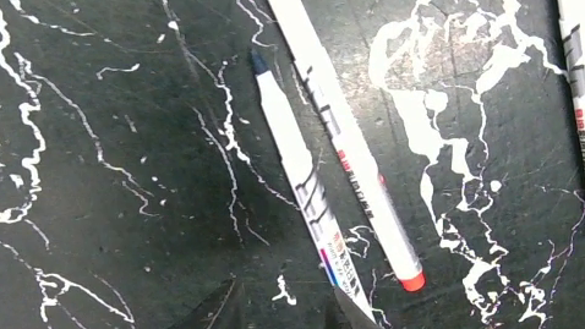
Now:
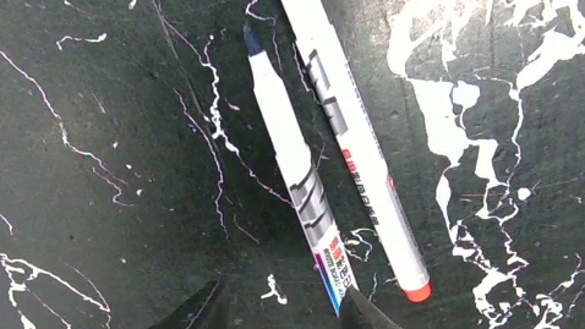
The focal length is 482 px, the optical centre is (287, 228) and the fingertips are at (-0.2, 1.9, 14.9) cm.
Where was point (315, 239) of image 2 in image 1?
[319, 233]
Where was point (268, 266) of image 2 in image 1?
[278, 267]
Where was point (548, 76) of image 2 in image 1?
[502, 82]
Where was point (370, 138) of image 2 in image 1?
[360, 139]
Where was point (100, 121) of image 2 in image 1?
[131, 139]
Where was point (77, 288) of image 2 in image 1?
[104, 299]
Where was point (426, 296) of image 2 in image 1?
[419, 287]
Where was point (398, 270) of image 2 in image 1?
[394, 264]
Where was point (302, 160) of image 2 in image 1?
[305, 162]
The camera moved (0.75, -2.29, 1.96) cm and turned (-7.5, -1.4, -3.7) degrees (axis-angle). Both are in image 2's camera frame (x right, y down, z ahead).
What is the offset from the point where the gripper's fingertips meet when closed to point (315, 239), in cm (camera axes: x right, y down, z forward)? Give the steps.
Same point in image 1: (319, 233)
Lens distortion: small
Corrected for the turn = (319, 233) rotated by (7.5, 1.4, 3.7) degrees = (333, 172)
Shift in y = 172 - 239 = -67 px
Pixels from centre = 172 - 228 = -56 px
Depth = (focal length * move down - pixels from centre * move ahead) / shift = (482 * (-2.29) - (-56) * 1.96) / (-67) = (-1103.78 - (-109.76)) / (-67) = -994.02 / (-67) = 14.8 cm
Right of the camera = (x - centre x) * depth / focal length = (315 - 287) * 14.8 / 482 = 0.9 cm
Down from the camera = (y - centre y) * depth / focal length = (239 - 228) * 14.8 / 482 = 0.3 cm
From the fingertips = (right, down, depth) - fingertips = (0.9, 0.3, 14.8) - (-0.2, 1.9, 14.9) = (1.1, -1.6, -0.1) cm
Between the fingers? maybe
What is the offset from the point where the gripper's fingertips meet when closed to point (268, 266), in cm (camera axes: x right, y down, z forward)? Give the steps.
Same point in image 1: (278, 267)
Lens distortion: small
Corrected for the turn = (278, 267) rotated by (7.5, 1.4, 3.7) degrees = (289, 204)
Shift in y = 204 - 266 = -62 px
Pixels from centre = 204 - 228 = -24 px
Depth = (focal length * move down - pixels from centre * move ahead) / shift = (482 * (-2.29) - (-24) * 1.96) / (-62) = (-1103.78 - (-47.04)) / (-62) = -1056.74 / (-62) = 17.0 cm
Right of the camera = (x - centre x) * depth / focal length = (268 - 287) * 17.0 / 482 = -0.7 cm
Down from the camera = (y - centre y) * depth / focal length = (266 - 228) * 17.0 / 482 = 1.3 cm
From the fingertips = (right, down, depth) - fingertips = (-0.7, 1.3, 17.0) - (-0.2, 1.9, 14.9) = (-0.5, -0.6, 2.1) cm
Between the fingers? no
